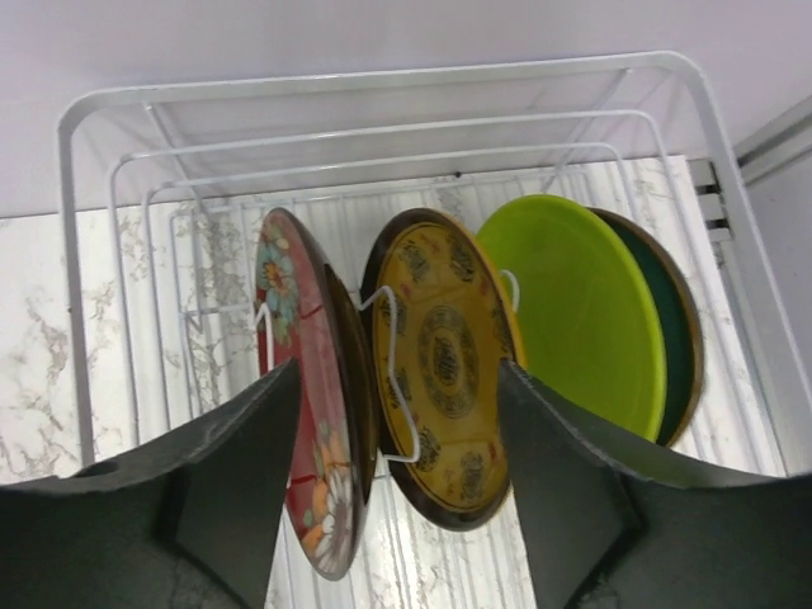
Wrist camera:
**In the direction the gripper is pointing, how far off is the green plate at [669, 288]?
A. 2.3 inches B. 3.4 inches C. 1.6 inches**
A

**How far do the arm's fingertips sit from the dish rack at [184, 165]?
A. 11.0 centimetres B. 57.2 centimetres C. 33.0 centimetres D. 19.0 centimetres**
D

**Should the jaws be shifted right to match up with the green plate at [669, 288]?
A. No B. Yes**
B

